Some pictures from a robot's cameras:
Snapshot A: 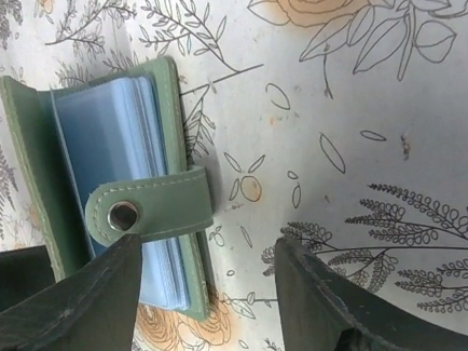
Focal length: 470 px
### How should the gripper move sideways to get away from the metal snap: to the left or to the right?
Right

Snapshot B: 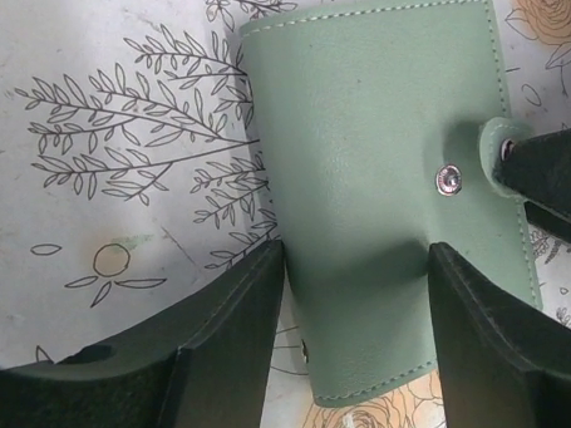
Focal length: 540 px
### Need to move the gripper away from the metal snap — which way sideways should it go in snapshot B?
Left

